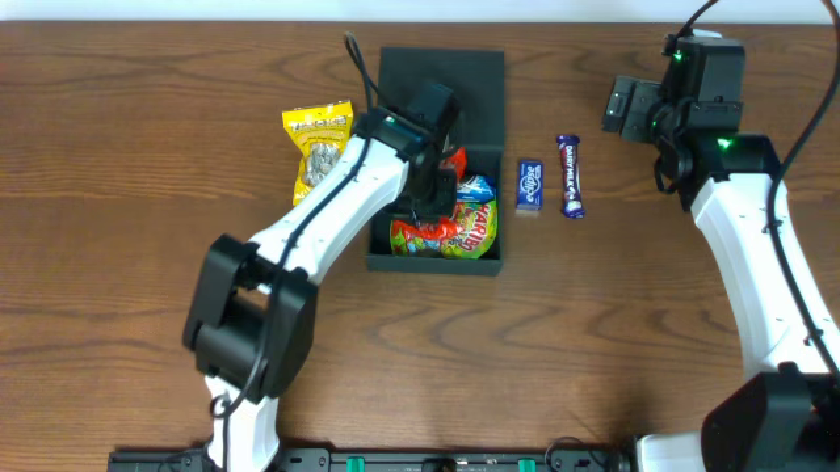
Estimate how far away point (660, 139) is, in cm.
62.0
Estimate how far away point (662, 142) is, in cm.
61.4
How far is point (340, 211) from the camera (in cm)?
52.4
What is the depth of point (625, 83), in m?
0.701
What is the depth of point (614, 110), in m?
0.716
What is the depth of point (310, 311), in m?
0.480
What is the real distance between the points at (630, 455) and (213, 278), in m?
0.516
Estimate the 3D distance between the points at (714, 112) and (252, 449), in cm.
56.9
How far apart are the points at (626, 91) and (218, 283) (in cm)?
50.9
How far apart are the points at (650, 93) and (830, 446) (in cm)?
40.2
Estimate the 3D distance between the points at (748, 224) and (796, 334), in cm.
9.7
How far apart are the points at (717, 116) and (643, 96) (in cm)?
13.1
